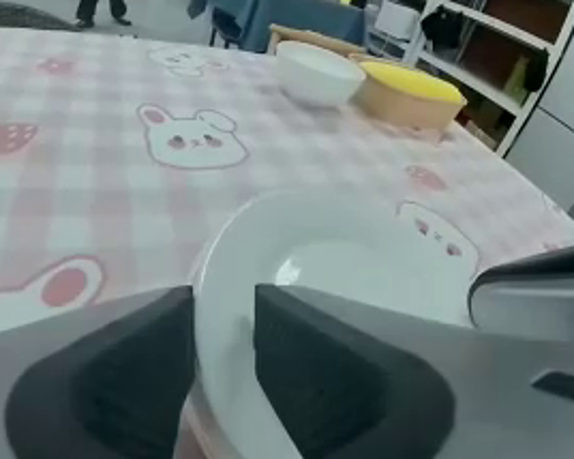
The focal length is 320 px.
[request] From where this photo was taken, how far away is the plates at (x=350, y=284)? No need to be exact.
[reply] 6 inches
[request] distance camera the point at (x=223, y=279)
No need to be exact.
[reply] 5 inches
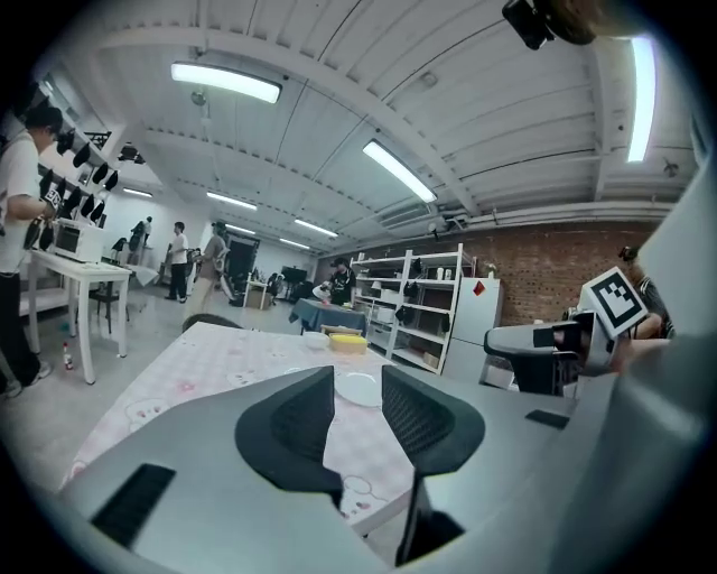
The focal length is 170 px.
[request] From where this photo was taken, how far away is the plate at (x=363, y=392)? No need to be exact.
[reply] 15 inches
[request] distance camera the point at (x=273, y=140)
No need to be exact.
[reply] 78 inches
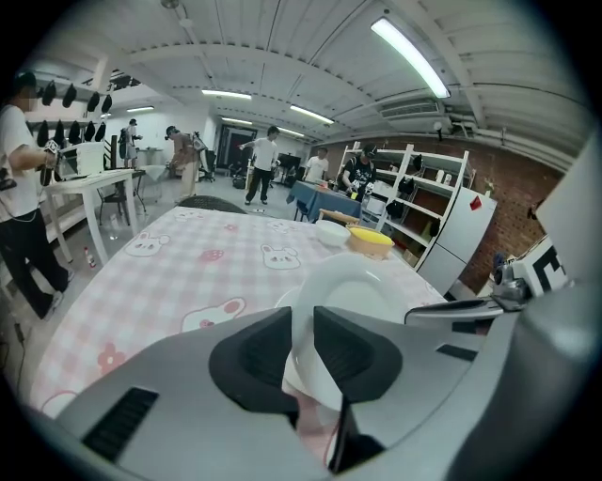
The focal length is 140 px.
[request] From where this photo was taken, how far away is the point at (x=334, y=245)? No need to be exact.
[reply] 15 inches
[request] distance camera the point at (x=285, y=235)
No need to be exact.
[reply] 15 inches
